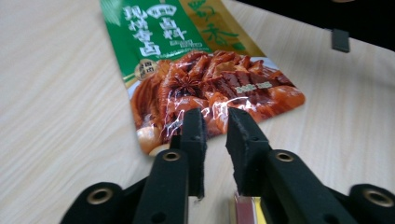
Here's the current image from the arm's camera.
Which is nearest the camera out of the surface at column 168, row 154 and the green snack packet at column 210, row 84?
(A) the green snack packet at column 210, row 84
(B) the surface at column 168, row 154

(B)

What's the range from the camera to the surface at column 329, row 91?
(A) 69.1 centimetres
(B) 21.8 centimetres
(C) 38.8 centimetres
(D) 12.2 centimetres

(B)

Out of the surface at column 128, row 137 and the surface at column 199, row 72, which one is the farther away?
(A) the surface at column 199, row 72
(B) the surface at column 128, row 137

(A)

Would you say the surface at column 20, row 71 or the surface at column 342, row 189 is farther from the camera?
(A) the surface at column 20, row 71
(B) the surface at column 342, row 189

(A)

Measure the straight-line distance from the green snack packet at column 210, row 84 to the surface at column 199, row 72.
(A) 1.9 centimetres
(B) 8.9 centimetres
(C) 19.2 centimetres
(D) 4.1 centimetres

(A)

